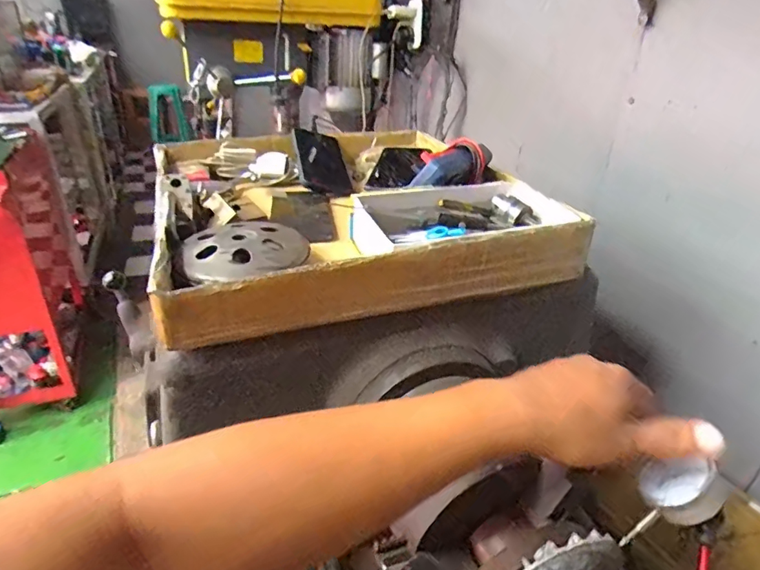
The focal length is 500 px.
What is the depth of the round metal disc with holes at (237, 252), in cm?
49.2
